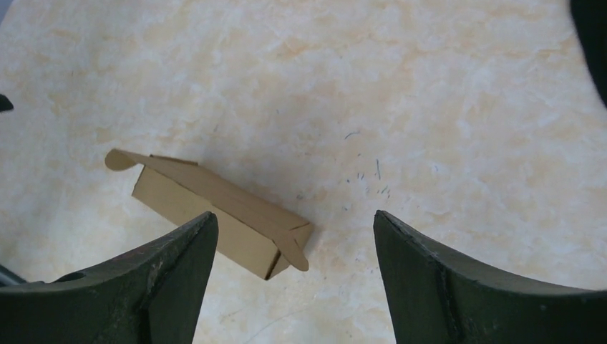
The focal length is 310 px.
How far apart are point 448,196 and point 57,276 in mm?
546

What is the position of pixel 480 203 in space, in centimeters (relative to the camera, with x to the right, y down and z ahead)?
(19.8, 3.3, 34.4)

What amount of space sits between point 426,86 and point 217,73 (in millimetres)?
286

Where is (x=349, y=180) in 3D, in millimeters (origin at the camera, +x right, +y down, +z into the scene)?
(56, 8, 379)

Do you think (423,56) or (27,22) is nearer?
(423,56)

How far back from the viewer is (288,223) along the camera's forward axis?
323 mm

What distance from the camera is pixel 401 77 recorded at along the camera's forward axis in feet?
1.27

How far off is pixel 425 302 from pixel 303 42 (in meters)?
0.40

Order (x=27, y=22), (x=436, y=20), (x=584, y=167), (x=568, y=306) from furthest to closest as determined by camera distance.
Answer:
(x=27, y=22) → (x=436, y=20) → (x=584, y=167) → (x=568, y=306)

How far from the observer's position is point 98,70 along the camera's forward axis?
49.5 cm

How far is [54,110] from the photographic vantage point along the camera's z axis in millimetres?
500

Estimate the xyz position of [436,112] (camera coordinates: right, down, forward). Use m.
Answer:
(0.160, -0.074, 0.371)

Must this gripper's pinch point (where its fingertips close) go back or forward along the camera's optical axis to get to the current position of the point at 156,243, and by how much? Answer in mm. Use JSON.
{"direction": "back", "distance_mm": 51}

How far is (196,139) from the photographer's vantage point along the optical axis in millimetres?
434

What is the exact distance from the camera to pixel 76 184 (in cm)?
46.6

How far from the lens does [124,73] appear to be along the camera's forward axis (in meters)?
0.48

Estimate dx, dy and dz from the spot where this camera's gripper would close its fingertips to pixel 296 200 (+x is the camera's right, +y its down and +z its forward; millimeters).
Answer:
(-5, 12, 240)

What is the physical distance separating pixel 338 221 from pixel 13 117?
22.44 inches

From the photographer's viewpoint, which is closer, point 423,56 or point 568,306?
point 568,306

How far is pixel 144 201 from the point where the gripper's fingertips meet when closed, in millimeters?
247

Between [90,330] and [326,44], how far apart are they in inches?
16.48

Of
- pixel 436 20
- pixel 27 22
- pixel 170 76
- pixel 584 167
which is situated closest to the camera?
pixel 584 167

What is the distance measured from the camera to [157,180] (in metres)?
0.33

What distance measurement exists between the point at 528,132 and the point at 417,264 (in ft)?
1.12

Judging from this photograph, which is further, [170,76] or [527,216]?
[170,76]

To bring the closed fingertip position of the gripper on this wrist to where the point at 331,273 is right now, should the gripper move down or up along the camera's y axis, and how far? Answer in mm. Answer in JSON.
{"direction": "down", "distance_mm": 97}

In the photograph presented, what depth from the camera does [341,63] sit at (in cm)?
40.8
